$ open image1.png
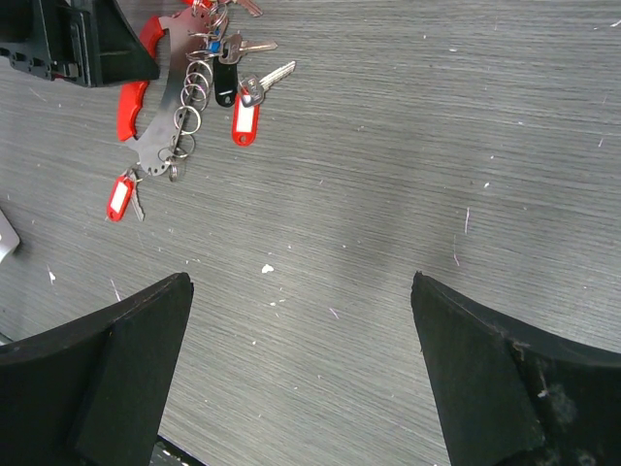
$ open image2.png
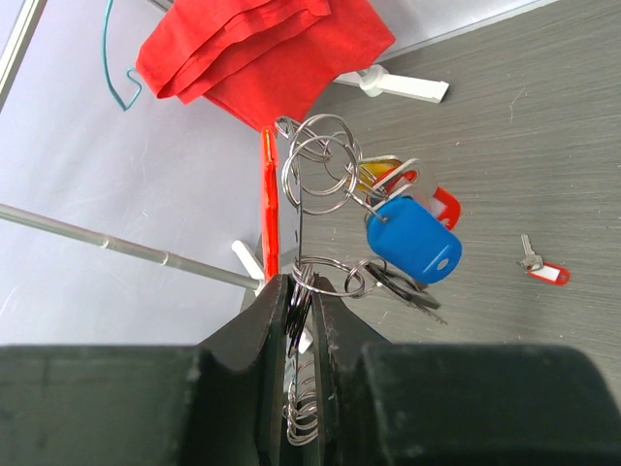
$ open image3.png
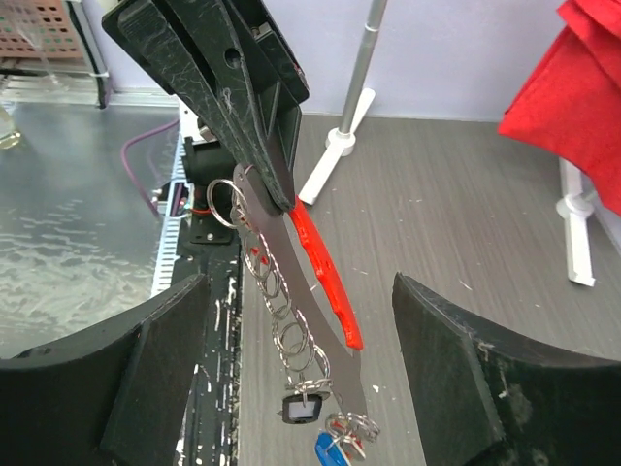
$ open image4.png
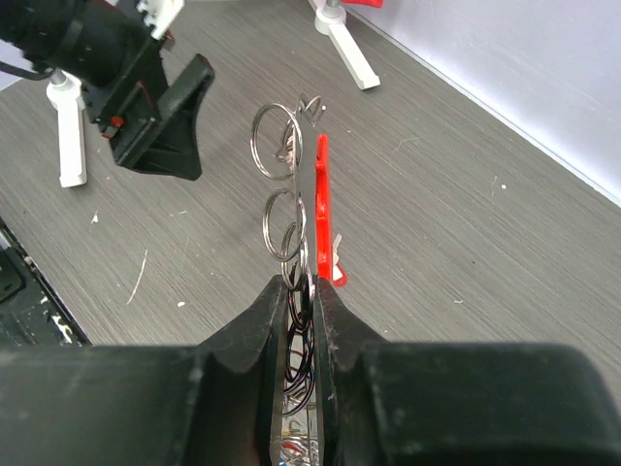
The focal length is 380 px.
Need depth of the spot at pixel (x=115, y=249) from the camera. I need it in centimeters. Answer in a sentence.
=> It's 54.0 cm away.
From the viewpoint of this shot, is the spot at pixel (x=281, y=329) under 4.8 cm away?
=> nope
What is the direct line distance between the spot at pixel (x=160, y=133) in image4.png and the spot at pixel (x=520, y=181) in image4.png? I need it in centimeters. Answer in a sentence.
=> It's about 55.0 cm.
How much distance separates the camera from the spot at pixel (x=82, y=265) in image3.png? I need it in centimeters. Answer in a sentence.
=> Its depth is about 59.7 cm.
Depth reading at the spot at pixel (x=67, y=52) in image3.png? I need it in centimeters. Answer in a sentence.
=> It's about 82.5 cm away.
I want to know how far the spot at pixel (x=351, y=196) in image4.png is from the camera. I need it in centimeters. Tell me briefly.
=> Somewhere near 58.3 cm.
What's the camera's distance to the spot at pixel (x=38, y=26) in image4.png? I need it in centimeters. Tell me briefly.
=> 22.7 cm from the camera.
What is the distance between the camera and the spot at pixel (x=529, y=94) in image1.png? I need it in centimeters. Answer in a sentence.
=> It's 22.9 cm away.
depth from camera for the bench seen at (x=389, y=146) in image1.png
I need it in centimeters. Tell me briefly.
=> Estimated at 26.4 cm.
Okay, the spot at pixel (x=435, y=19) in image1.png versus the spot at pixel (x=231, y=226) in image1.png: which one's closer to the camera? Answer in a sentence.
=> The nearer one is the spot at pixel (x=435, y=19) in image1.png.
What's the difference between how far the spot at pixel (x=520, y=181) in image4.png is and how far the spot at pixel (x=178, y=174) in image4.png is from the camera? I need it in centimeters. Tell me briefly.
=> 26.7 cm farther.
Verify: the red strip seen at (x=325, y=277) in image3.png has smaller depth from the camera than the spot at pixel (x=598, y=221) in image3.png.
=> yep
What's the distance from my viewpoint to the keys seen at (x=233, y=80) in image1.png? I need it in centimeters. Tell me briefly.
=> Close to 31.4 cm.
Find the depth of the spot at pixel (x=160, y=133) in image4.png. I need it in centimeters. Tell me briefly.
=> Around 29.3 cm.
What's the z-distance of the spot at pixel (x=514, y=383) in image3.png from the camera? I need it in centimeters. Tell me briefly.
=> Maybe 6.3 cm.
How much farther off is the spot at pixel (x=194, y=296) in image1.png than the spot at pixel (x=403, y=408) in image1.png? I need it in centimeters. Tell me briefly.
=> Around 7.5 cm, I think.
